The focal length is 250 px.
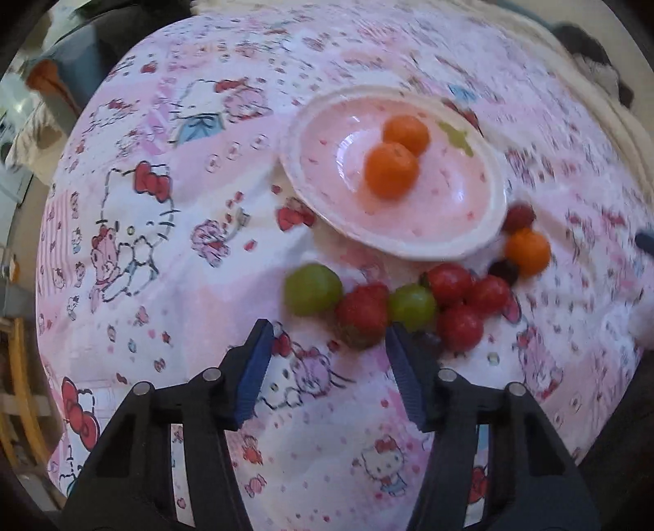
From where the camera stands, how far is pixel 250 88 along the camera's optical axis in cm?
21.6

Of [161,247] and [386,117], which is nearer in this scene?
[161,247]

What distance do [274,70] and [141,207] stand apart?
227mm

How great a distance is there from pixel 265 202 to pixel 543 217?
26.2 centimetres

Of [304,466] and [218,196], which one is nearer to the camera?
[304,466]

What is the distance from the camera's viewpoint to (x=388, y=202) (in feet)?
0.631

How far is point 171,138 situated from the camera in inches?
7.40

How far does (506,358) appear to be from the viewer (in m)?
0.132

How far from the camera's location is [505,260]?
0.161 metres

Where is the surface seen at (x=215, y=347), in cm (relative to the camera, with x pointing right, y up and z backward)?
(-6.7, -5.0, -13.2)

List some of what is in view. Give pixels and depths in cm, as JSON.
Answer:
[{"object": "red strawberry", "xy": [362, 313], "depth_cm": 13.3}, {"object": "pink strawberry-patterned plate", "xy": [482, 241], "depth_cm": 15.6}]

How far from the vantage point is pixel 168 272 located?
14.6cm

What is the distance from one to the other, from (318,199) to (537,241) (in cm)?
17.7

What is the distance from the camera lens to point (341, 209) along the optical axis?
179 millimetres

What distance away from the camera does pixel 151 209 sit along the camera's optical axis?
0.556 ft

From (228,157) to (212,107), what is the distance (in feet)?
0.259

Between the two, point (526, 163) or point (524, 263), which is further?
point (526, 163)

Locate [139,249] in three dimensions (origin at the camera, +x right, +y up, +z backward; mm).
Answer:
(-150, 10, -159)
